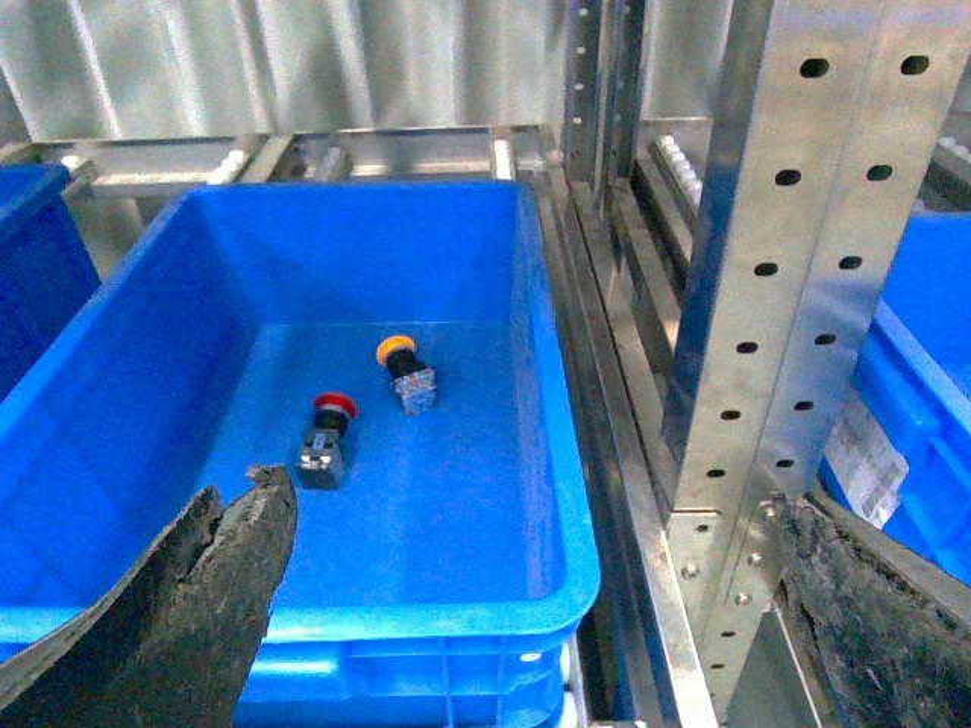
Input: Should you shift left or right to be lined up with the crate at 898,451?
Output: right
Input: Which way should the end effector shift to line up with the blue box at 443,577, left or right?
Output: left
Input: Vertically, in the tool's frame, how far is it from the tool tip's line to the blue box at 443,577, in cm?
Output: down by 29.2
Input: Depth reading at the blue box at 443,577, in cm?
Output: 45.5
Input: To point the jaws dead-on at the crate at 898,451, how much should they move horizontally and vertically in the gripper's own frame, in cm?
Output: right by 24.5, down by 15.7
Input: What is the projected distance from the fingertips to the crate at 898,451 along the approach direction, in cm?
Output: 21.9
